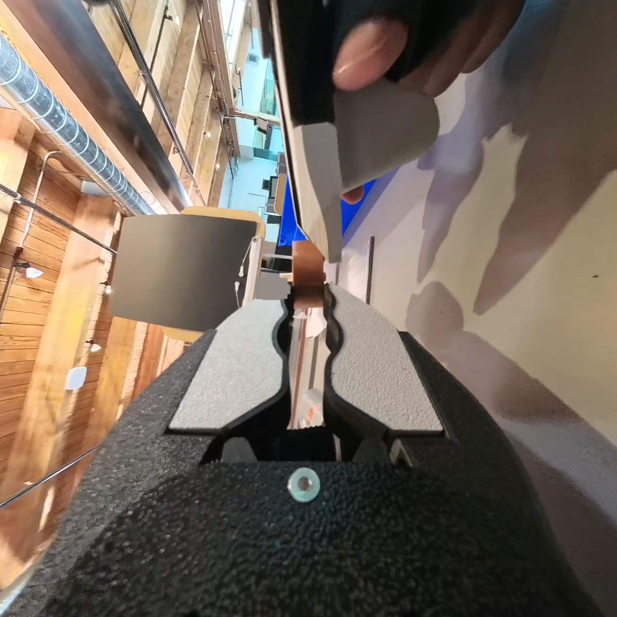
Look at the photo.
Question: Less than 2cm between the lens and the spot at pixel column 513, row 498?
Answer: nope

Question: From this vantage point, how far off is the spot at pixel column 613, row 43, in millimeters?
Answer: 85mm

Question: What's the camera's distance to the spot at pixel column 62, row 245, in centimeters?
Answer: 306.0cm

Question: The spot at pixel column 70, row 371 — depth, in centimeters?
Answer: 288.3cm

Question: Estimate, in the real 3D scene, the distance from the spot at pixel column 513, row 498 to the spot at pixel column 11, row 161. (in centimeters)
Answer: 327.4cm

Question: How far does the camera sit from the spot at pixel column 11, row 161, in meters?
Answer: 2.010m

